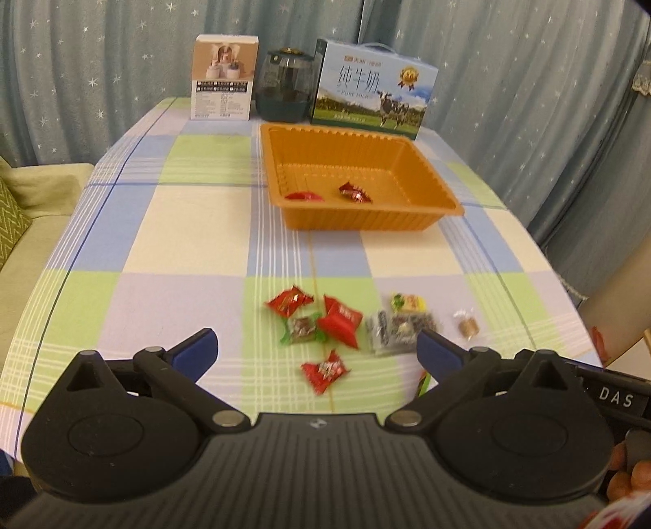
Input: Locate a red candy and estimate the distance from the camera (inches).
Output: (325,370), 9.9 inches
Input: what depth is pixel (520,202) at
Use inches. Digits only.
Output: 44.2
